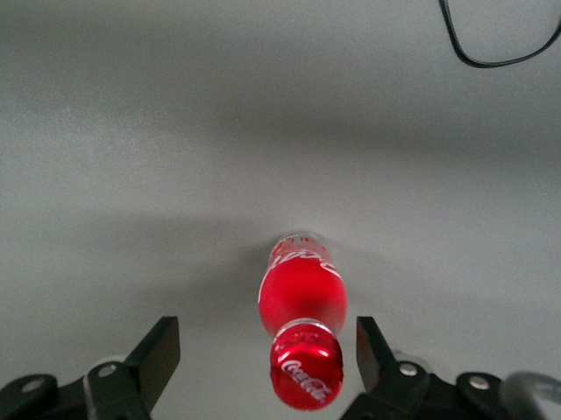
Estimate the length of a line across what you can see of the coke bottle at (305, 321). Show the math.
True size ~ 4.2 cm
Edge pixels: (262, 321), (344, 321)
Size in the image = 344 - 262 = 82 px
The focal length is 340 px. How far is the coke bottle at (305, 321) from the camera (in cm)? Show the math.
Depth = focal length * true size / size in the image = 340 * 4.2 / 82 = 17.4 cm
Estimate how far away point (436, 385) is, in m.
0.10
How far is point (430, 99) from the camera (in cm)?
28.6
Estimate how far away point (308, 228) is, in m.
0.30
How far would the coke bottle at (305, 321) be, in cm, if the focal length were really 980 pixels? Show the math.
Depth = focal length * true size / size in the image = 980 * 4.2 / 82 = 50.2 cm
